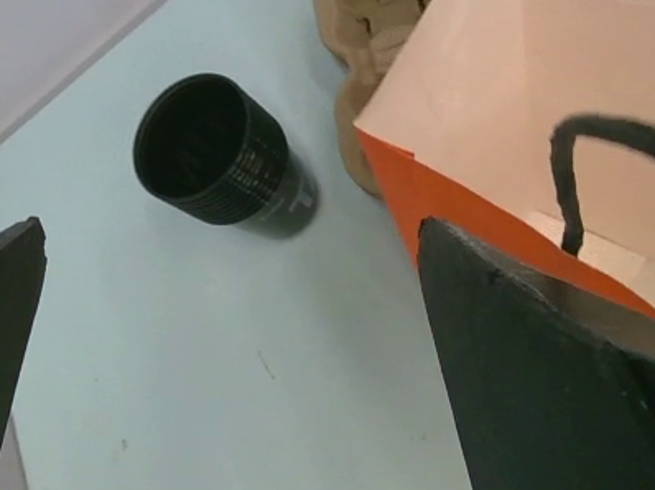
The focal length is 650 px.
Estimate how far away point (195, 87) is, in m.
0.43
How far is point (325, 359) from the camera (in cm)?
46.3
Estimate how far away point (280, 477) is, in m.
0.45
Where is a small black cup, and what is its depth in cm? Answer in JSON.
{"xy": [214, 155], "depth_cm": 47.8}
